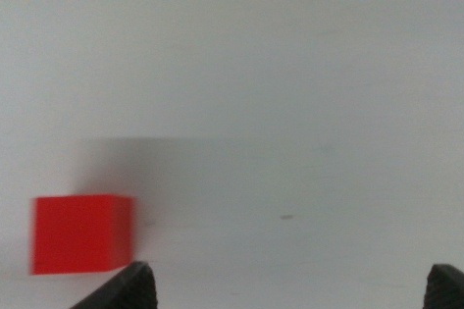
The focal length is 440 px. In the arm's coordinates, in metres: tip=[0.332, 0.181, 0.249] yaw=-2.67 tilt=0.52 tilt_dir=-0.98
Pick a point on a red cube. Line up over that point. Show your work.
Red cube: pixel (82, 222)
Going straight down, the gripper lands at: (294, 265)
Error right in the image ~ -0.132 m
Error up in the image ~ 0.028 m
Image right, in the arm's axes = (cos(yaw), sin(yaw)) = (cos(-2.67), sin(-2.67)) = (-0.891, -0.454)
Image up, in the arm's axes = (-sin(yaw), cos(yaw)) = (0.454, -0.891)
Move = error right * image right + error up * image up = -0.132 * (-0.891, -0.454) + 0.028 * (0.454, -0.891) = (0.130, 0.035) m
New position = tip + move = (0.332, 0.181) + (0.130, 0.035) = (0.462, 0.216) m
Length of the move = sqrt(0.130**2 + 0.035**2) = 0.135 m
Already lined up (within 0.02 m)? 0.135 >= 0.02, so no
